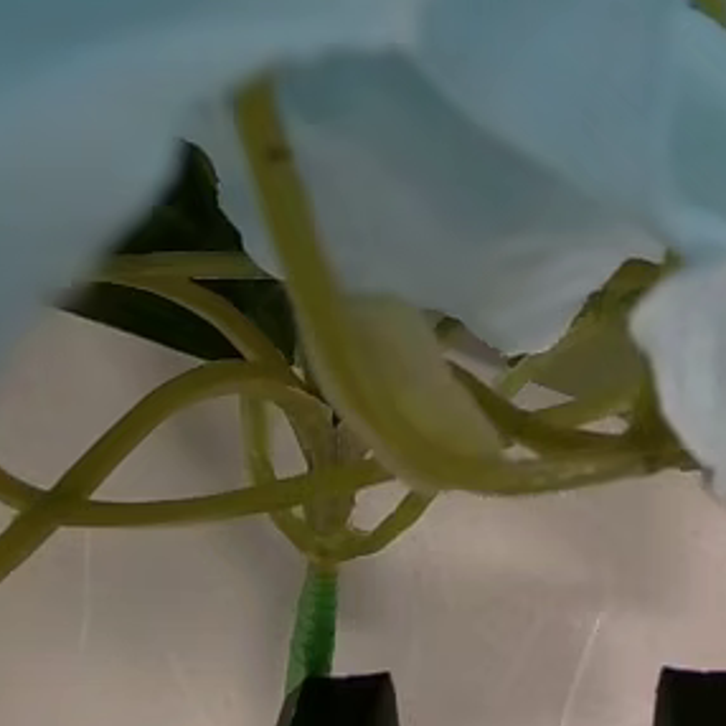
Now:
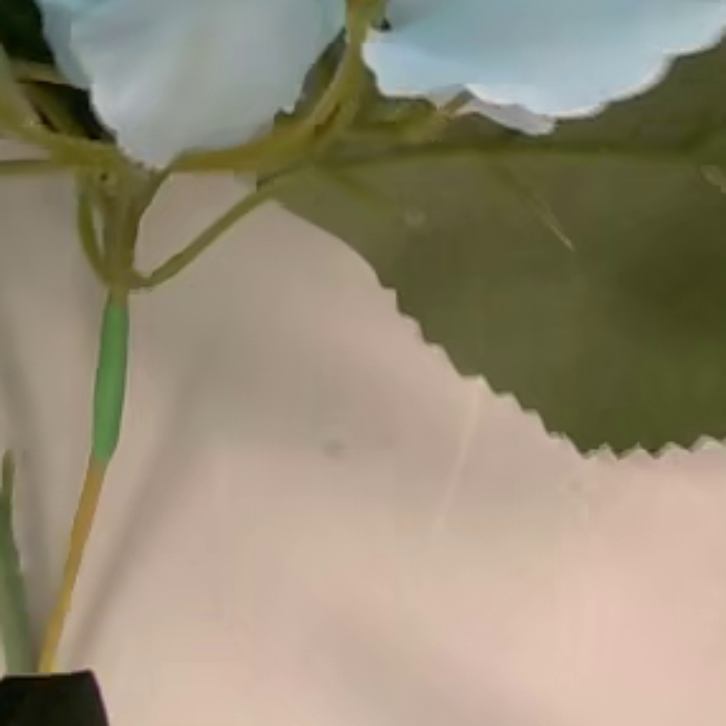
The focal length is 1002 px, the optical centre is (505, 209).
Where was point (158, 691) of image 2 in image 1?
out of view
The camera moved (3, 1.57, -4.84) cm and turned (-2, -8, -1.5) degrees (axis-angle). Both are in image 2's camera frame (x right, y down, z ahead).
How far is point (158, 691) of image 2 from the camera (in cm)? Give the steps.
Same point in image 1: out of view, so can't triangulate
Depth by eye ≈ 19.0 cm
